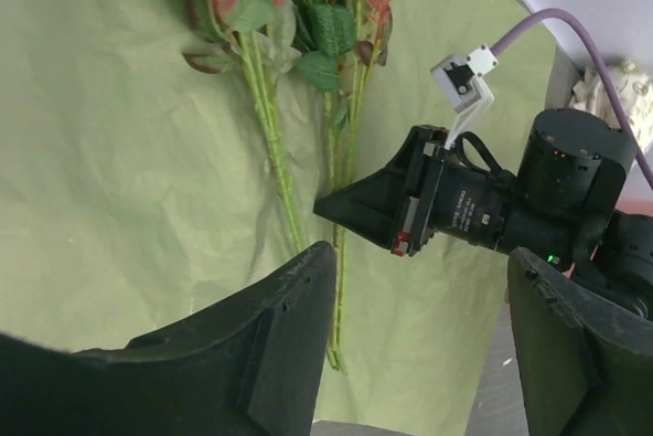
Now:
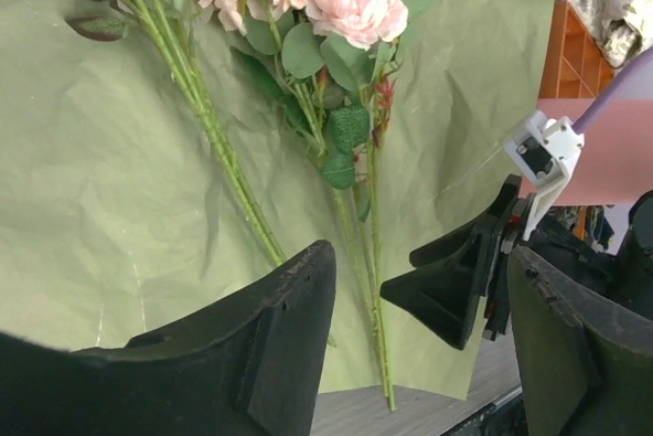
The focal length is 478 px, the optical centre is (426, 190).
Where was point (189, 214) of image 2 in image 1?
[241, 231]
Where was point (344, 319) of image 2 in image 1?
[348, 352]
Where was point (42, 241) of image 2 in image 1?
[128, 231]
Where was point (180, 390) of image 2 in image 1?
on the gripper
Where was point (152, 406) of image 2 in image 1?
on the gripper
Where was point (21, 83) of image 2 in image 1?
[144, 102]
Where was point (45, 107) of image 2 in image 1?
[156, 123]
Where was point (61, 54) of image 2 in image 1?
[176, 84]
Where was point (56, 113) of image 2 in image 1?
[162, 129]
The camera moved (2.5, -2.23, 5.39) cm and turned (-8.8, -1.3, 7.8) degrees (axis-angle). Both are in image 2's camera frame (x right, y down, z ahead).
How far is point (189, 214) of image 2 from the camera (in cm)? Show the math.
In image 1: (241, 231)
Lens distortion: small
With the camera's turn undone = (241, 231) rotated by (8.8, 1.3, -7.8) degrees = (256, 181)
Shift in x = 256 - 189 = 67 px
Pixels from centre = 256 - 426 = -170 px
Depth = (focal length × move right - pixels from centre × move ahead) / shift = (478 × 2.5 - (-170) × 5.39) / 67 = (1195 - (-916.3)) / 67 = 2111.3 / 67 = 31.5 cm
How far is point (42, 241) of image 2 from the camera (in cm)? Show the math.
In image 1: (128, 231)
Lens distortion: small
With the camera's turn undone = (128, 231) rotated by (8.8, 1.3, -7.8) degrees = (148, 196)
Shift in x = 148 - 42 = 106 px
Pixels from centre = 148 - 426 = -278 px
Depth = (focal length × move right - pixels from centre × move ahead) / shift = (478 × 2.5 - (-278) × 5.39) / 106 = (1195 - (-1498.42)) / 106 = 2693.42 / 106 = 25.4 cm
